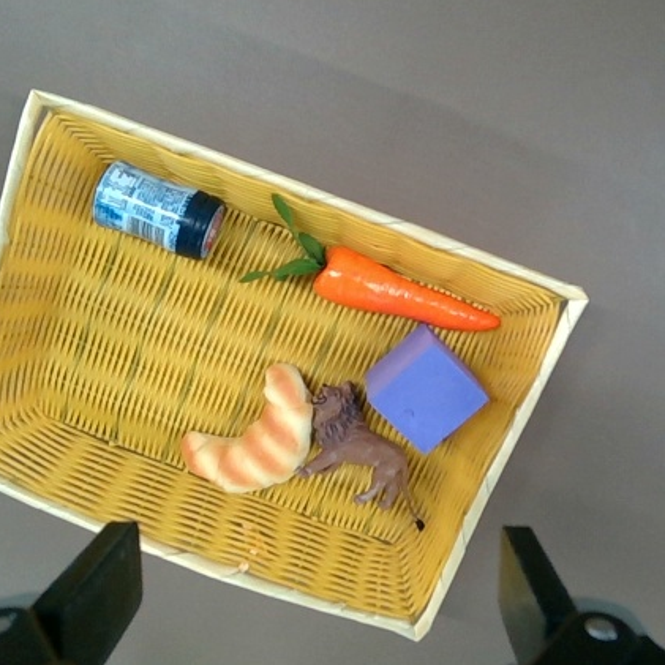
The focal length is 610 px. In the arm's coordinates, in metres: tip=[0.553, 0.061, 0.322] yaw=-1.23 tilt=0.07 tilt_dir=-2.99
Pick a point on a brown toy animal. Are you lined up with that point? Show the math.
Brown toy animal: pixel (343, 436)
Spot straight below the gripper: (354, 317)
Error right in the image ≈ -0.009 m
Error up in the image ≈ -0.087 m
Image right, in the arm's axes = (cos(yaw), sin(yaw)) = (cos(-1.23), sin(-1.23)) = (0.334, -0.942)
Image up, in the arm's axes = (-sin(yaw), cos(yaw)) = (0.942, 0.334)
Move = error right × image right + error up × image up = -0.009 × (0.334, -0.942) + (-0.087) × (0.942, 0.334) = (-0.085, -0.021) m
Goal = tip + move = (0.553, 0.061) + (-0.085, -0.021) = (0.468, 0.040) m
Distance to move = √((-0.085)² + (-0.021)²) = 0.088 m
Lined up (within 0.02 m)? 0.088 ≥ 0.02, so no
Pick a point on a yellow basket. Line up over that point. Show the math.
Yellow basket: pixel (112, 345)
Spot straight below the gripper: (354, 317)
Error right in the image ≈ -0.194 m
Error up in the image ≈ -0.020 m
Image right, in the arm's axes = (cos(yaw), sin(yaw)) = (cos(-1.23), sin(-1.23)) = (0.334, -0.942)
Image up, in the arm's axes = (-sin(yaw), cos(yaw)) = (0.942, 0.334)
Move = error right × image right + error up × image up = -0.194 × (0.334, -0.942) + (-0.020) × (0.942, 0.334) = (-0.084, 0.176) m
Goal = tip + move = (0.553, 0.061) + (-0.084, 0.176) = (0.469, 0.237) m
Distance to move = √((-0.084)² + 0.176²) = 0.195 m
Lined up to begin with (within 0.02 m)? 0.195 ≥ 0.02, so no
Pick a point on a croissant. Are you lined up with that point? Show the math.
Croissant: pixel (256, 460)
Spot straight below the gripper: (354, 317)
Error right in the image ≈ -0.076 m
Error up in the image ≈ -0.105 m
Image right, in the arm's axes = (cos(yaw), sin(yaw)) = (cos(-1.23), sin(-1.23)) = (0.334, -0.942)
Image up, in the arm's axes = (-sin(yaw), cos(yaw)) = (0.942, 0.334)
Move = error right × image right + error up × image up = -0.076 × (0.334, -0.942) + (-0.105) × (0.942, 0.334) = (-0.124, 0.037) m
Goal = tip + move = (0.553, 0.061) + (-0.124, 0.037) = (0.429, 0.098) m
Distance to move = √((-0.124)² + 0.037²) = 0.129 m
Lined up (within 0.02 m)? 0.129 ≥ 0.02, so no
